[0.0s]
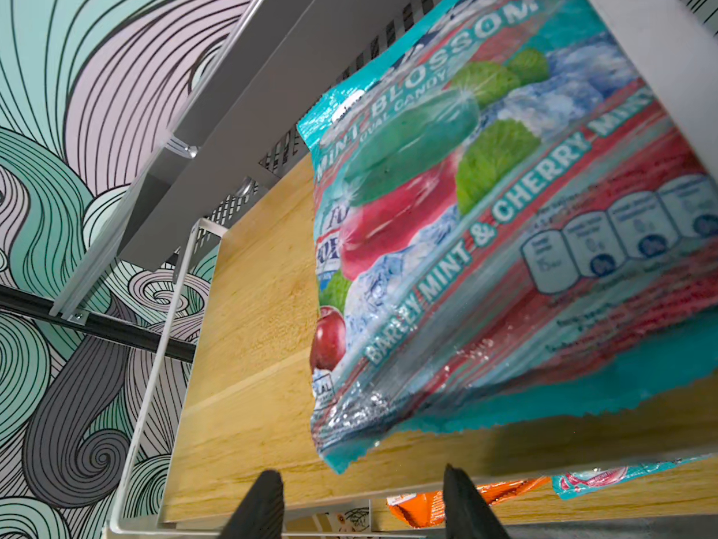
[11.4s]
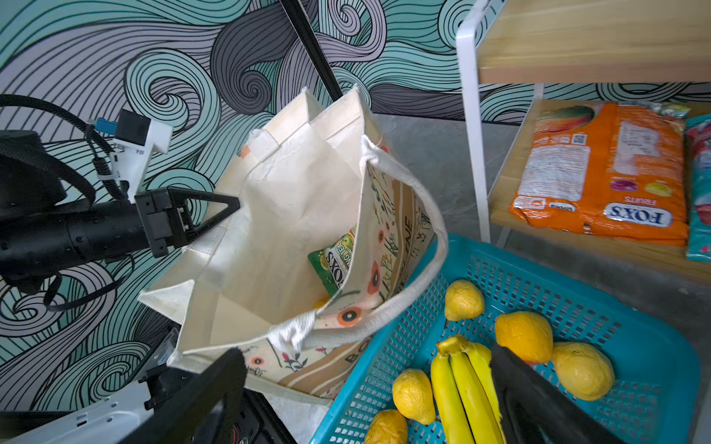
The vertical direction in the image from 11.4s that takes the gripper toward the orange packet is up.
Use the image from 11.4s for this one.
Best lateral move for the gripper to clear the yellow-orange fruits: left.
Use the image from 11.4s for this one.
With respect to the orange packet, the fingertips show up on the left side of the frame.
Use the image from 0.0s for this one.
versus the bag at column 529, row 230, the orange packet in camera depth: farther
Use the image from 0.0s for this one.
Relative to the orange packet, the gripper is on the left.
